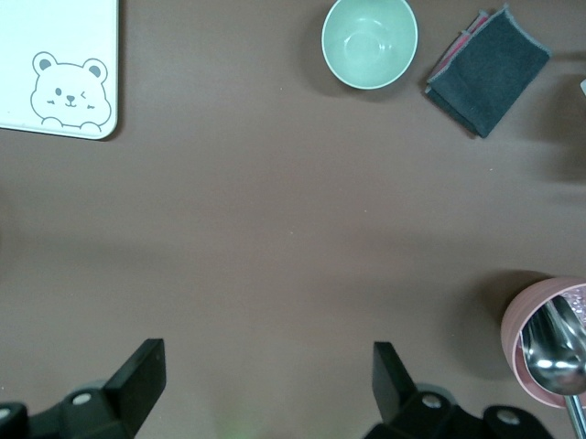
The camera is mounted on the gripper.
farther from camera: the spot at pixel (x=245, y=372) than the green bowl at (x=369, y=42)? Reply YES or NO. YES
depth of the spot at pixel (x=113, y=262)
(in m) Approximately 0.565 m.
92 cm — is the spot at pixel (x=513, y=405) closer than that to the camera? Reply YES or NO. YES
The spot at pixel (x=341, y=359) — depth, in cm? Approximately 60.1 cm.
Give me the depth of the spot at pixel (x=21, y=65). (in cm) About 49.6 cm from the camera.
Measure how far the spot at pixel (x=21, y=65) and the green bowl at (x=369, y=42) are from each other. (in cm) My estimate is 48.8 cm.
